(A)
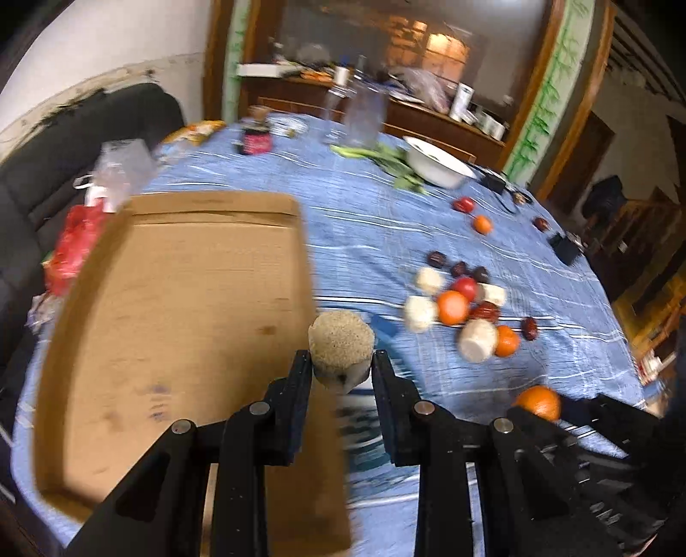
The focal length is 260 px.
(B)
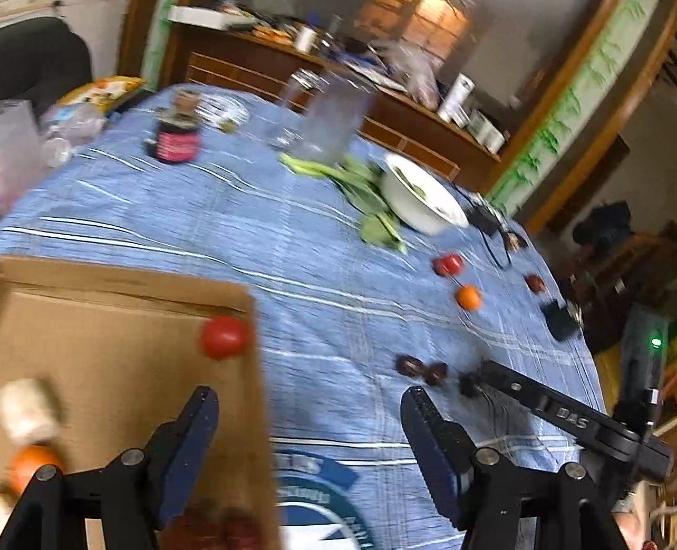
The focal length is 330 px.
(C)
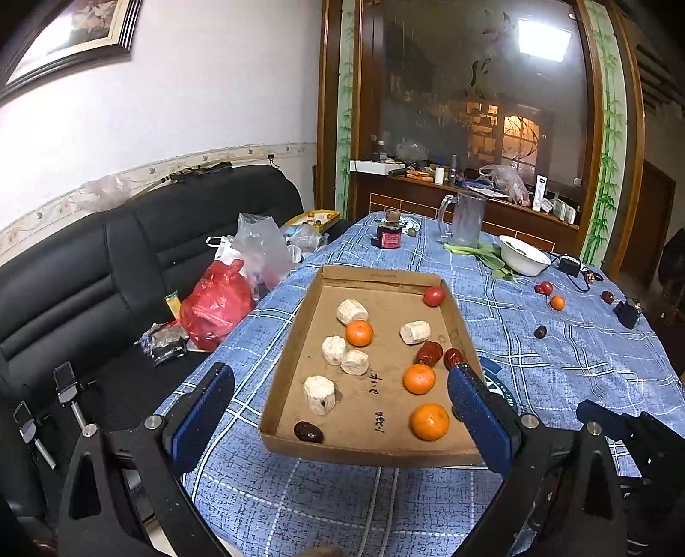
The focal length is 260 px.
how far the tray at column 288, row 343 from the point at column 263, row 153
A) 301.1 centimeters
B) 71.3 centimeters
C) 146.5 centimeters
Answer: C
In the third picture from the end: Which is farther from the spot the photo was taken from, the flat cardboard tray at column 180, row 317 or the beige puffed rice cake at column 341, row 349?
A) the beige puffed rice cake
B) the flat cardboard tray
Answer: B
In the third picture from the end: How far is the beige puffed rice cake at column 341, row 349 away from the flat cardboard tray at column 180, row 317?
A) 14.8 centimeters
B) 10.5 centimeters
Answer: A
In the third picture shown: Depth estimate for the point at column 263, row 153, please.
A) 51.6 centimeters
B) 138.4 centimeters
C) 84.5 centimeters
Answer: B
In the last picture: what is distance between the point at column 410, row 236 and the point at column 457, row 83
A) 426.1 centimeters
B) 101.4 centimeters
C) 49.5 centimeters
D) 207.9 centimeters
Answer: B
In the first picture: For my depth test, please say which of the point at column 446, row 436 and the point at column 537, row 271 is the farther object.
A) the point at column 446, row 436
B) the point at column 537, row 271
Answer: B
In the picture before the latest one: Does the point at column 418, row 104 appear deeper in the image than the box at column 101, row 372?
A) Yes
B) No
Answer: A
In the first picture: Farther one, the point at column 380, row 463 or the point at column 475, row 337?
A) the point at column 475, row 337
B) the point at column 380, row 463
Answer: A
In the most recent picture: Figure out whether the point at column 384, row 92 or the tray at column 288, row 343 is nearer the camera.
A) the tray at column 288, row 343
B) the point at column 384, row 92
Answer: A
